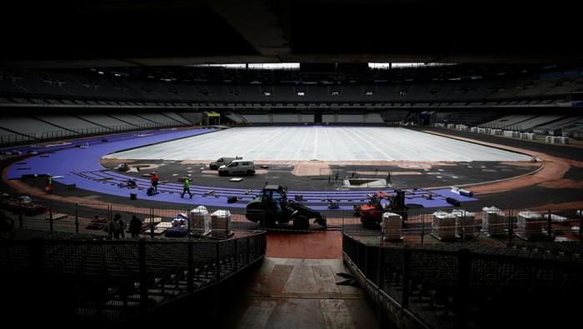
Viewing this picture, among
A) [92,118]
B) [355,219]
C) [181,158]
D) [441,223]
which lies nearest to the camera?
[441,223]

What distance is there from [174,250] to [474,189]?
68.8ft

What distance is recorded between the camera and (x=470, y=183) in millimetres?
24688

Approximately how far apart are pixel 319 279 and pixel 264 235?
3125 millimetres

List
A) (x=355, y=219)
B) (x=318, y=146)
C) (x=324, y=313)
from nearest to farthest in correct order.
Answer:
(x=324, y=313) < (x=355, y=219) < (x=318, y=146)

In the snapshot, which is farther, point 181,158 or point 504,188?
point 181,158

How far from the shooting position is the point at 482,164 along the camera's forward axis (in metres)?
32.4

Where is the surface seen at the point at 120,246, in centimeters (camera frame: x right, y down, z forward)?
(-345, 166, 705)

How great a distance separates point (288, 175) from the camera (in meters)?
28.2

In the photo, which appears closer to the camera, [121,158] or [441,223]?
[441,223]

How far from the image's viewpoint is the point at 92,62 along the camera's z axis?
752 cm

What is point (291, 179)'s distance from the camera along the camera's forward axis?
2669 cm

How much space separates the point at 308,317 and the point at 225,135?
5885 cm

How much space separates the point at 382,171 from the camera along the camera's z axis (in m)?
29.2

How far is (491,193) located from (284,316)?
19.4 metres

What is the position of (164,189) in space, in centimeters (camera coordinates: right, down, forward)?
(-859, 169, 2364)

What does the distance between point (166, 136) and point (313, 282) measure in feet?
188

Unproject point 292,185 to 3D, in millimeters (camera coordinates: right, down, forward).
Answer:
(89, 1481, 24859)

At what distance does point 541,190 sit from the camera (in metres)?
22.5

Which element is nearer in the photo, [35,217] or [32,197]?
[35,217]

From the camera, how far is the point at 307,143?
50.7 metres

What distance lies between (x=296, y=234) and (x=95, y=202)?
487 inches

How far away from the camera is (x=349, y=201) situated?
20891 mm
